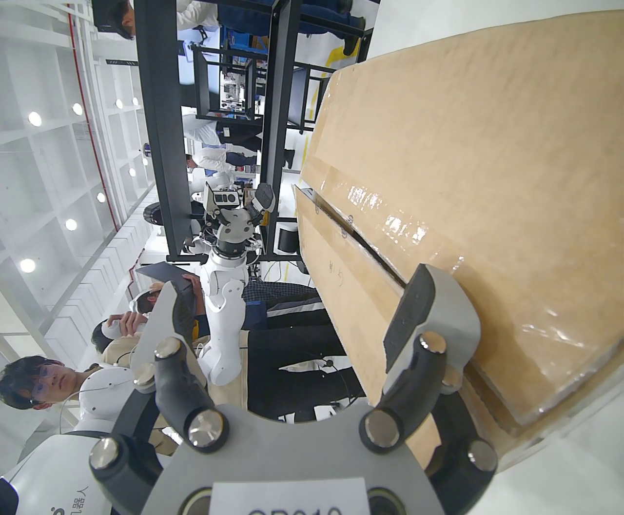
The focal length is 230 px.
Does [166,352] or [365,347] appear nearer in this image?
[166,352]

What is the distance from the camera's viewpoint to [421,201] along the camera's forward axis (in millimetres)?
107

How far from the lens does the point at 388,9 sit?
0.389m

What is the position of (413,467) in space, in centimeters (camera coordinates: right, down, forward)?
(2.3, 4.6, 4.8)

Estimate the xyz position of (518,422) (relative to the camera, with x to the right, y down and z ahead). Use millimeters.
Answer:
(72, 56, 72)

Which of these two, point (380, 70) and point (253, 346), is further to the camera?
point (253, 346)

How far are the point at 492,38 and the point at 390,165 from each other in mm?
67

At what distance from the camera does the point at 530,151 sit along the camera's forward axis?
74mm

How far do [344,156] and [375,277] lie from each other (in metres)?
0.102

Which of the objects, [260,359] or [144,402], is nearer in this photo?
[144,402]

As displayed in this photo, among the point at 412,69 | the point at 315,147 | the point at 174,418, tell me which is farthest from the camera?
the point at 315,147

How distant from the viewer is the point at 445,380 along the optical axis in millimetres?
72

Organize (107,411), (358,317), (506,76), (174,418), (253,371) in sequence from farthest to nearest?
(253,371) → (107,411) → (358,317) → (506,76) → (174,418)

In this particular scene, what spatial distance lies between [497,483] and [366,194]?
333 mm

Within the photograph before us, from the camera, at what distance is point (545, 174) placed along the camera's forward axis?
0.069 m

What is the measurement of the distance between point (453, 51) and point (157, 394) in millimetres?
186

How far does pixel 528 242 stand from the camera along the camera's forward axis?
6.7 centimetres

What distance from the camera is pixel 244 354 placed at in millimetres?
806

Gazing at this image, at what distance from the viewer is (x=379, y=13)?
418mm

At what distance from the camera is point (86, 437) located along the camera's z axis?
359mm

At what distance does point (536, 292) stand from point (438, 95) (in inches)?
4.05

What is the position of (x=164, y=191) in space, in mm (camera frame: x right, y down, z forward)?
(-403, -179, 655)

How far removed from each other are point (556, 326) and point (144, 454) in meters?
0.120
